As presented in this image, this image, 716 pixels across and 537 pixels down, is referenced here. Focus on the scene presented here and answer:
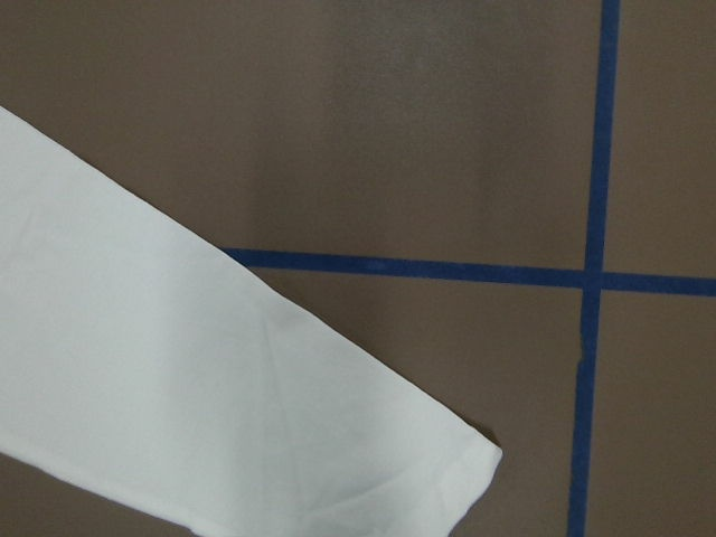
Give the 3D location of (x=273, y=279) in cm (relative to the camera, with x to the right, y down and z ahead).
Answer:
(-4.9, 0.7, 29.7)

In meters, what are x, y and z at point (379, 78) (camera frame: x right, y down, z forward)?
(0.012, -0.107, 0.294)

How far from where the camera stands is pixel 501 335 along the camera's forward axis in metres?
0.290

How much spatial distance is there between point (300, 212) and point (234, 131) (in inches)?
2.38

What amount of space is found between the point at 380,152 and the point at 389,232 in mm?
45

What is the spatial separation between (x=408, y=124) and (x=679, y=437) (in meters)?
0.230

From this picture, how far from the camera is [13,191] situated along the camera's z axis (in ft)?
1.006

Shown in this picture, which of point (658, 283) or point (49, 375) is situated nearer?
point (658, 283)

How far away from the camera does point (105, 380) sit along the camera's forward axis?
30.3 cm

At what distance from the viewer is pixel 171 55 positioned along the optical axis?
0.301 metres

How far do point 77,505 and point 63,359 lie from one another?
8.6cm

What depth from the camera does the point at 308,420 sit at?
29.6cm

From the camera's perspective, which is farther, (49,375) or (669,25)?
(49,375)

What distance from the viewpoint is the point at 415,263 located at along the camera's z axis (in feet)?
0.960

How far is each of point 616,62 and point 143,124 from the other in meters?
0.270

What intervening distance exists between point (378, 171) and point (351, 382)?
0.121 meters

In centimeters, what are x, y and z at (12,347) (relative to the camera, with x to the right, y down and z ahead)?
(-20.6, 4.8, 30.7)

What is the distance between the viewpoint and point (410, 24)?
0.960 feet

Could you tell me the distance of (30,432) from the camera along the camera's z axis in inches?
12.05

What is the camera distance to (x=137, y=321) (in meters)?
0.302

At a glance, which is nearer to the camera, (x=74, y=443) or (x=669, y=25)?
(x=669, y=25)
